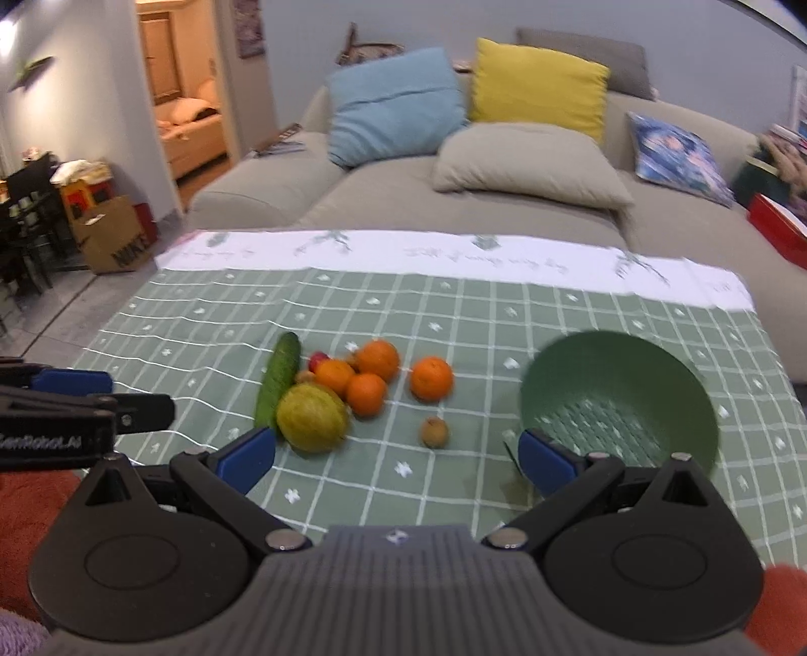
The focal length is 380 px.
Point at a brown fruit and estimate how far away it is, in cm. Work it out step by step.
Pixel: (435, 432)
Edges: (434, 417), (434, 449)
Span in the image = 449 - 417 = 32 px
Real span ≈ 3.0 cm
Distance from the camera = focal length * real span / span in the image = 380 * 3.0 / 32 = 35.6 cm
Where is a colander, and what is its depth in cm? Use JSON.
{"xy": [621, 399], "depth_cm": 34.7}
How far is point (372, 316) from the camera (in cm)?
49.9
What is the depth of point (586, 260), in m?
0.577
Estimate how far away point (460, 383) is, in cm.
40.2
